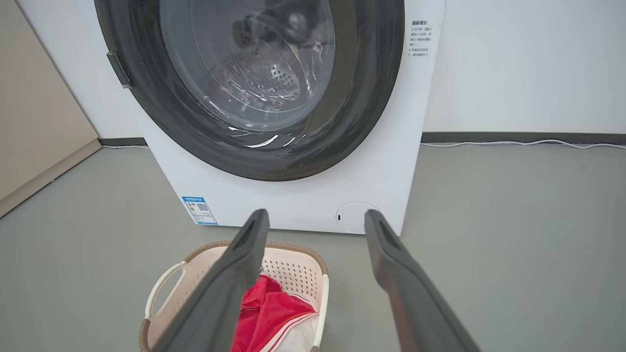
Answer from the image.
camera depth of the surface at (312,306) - 51.6 centimetres
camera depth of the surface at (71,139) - 126.5 centimetres
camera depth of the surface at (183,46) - 43.7 centimetres
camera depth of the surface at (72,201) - 100.4 centimetres
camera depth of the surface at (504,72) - 88.4 centimetres
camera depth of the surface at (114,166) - 122.5 centimetres
